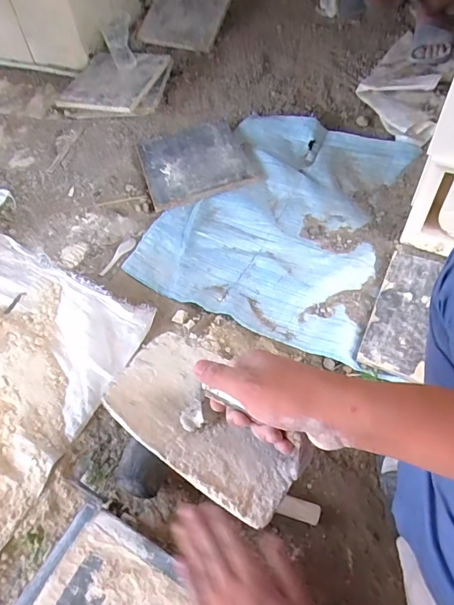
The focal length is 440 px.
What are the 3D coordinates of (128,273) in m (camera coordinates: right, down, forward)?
(-0.200, -0.059, 0.888)

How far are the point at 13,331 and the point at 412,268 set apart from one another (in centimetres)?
75.2

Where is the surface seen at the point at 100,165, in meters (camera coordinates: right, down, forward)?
(-0.307, -0.334, 1.072)

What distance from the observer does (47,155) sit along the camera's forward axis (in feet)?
3.654

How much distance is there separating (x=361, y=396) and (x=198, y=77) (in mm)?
1145

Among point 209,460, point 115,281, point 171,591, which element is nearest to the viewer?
point 209,460

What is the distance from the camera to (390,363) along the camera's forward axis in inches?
28.82

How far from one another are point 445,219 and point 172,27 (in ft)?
3.188

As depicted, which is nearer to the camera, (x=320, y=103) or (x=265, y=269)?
(x=265, y=269)

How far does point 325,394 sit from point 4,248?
842 millimetres

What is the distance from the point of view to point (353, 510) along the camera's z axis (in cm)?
63.8

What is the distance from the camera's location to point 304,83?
1.147 m

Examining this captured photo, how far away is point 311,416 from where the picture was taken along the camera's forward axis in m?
0.326

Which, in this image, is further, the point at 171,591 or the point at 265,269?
the point at 265,269

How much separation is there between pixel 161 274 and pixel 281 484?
566 mm

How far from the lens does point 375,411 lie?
31.5 centimetres

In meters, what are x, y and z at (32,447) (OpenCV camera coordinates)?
(-0.308, 0.230, 0.698)

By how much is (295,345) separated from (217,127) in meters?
0.585

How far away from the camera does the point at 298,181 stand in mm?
968

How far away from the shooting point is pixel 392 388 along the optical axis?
325mm

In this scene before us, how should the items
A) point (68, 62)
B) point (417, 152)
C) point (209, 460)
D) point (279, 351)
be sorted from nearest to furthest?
point (209, 460)
point (279, 351)
point (417, 152)
point (68, 62)

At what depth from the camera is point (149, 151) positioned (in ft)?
3.437

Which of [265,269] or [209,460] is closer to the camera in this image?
[209,460]
